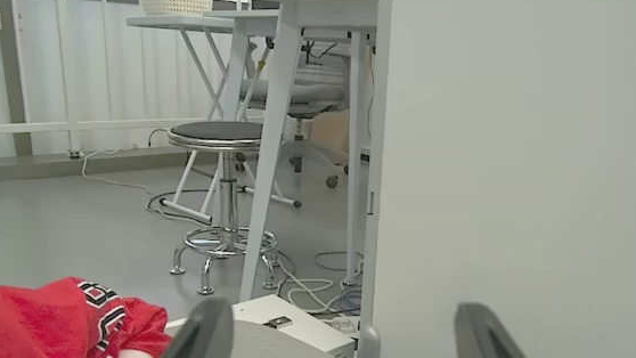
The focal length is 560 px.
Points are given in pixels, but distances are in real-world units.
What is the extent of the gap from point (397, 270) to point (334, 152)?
217.3 centimetres

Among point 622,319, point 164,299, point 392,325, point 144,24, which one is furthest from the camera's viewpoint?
point 144,24

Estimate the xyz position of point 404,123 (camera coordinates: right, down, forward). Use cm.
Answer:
(11.1, -6.8, 73.1)

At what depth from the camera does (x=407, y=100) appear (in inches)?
28.51

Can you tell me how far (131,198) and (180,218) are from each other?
0.397m

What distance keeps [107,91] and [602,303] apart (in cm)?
291.3

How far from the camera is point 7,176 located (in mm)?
2750

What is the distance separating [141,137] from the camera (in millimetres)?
3193

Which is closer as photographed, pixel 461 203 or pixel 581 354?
pixel 581 354

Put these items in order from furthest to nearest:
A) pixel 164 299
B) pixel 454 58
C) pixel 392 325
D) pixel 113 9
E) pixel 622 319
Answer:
1. pixel 113 9
2. pixel 164 299
3. pixel 392 325
4. pixel 454 58
5. pixel 622 319

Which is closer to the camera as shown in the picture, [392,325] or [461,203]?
[461,203]

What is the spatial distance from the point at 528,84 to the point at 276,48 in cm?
72.6

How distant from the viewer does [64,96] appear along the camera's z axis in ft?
9.543

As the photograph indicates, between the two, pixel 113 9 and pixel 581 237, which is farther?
pixel 113 9

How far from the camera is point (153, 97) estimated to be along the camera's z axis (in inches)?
126.00

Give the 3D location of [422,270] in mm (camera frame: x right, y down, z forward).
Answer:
(140, 123, 734)

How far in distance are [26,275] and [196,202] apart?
2.864 feet

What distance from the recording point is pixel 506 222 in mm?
616

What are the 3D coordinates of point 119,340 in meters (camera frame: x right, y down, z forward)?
(-0.159, 0.129, 0.434)

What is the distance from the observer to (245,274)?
134.5 centimetres

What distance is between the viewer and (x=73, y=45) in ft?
9.487

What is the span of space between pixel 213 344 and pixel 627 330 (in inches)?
21.15

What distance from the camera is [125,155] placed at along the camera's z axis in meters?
3.041
